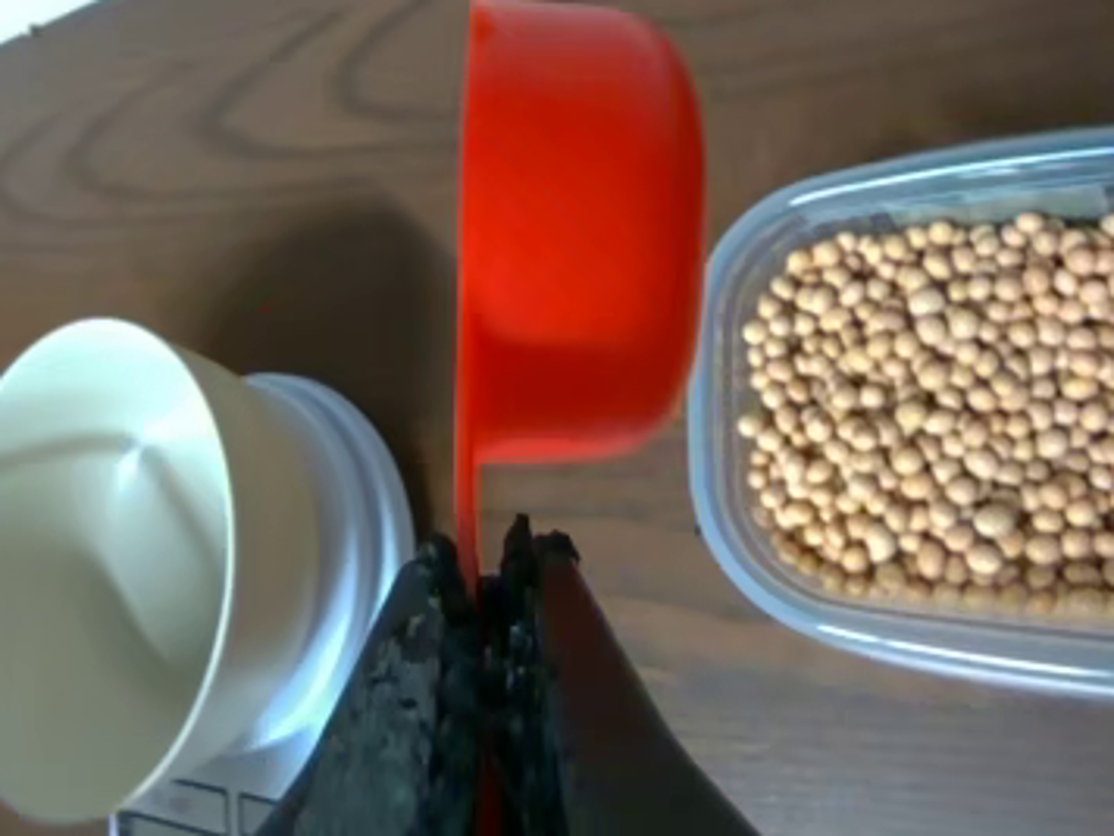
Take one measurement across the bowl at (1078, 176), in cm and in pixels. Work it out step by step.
Real span ≈ 12.1 cm
Opposite edges: (1079, 133), (1079, 693)
Span in pixels = 693 − 133 = 560 px
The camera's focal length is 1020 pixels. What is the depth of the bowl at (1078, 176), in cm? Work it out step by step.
Depth = focal length × real span / span in pixels = 1020 × 12.1 / 560 = 22.0 cm
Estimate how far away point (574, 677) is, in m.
0.07
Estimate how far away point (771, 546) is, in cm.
25.5
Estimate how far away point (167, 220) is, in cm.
52.3
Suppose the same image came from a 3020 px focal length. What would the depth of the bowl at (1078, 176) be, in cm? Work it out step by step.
Depth = focal length × real span / span in pixels = 3020 × 12.1 / 560 = 65.3 cm
